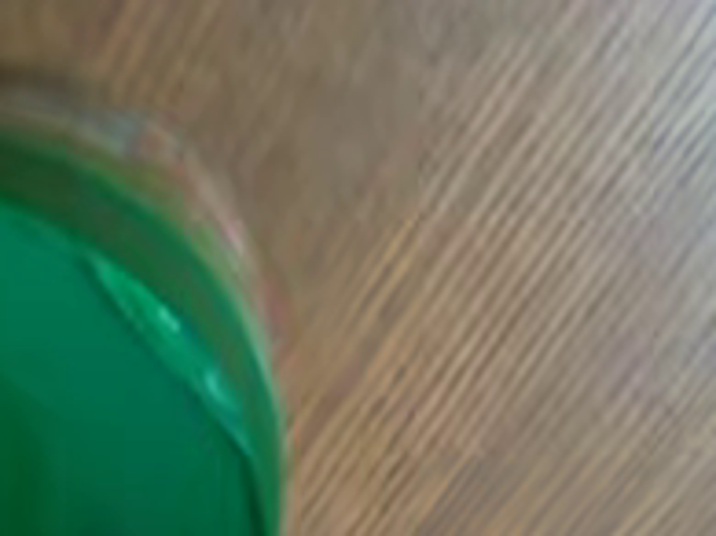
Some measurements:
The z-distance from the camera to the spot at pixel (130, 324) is 93 millimeters.
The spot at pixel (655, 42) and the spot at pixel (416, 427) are 64 millimeters apart.
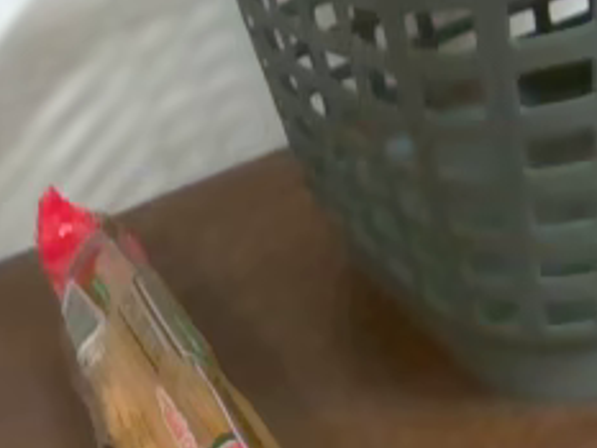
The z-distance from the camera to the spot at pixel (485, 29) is 249 millimeters.
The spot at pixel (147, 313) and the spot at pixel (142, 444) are 59 millimeters apart.
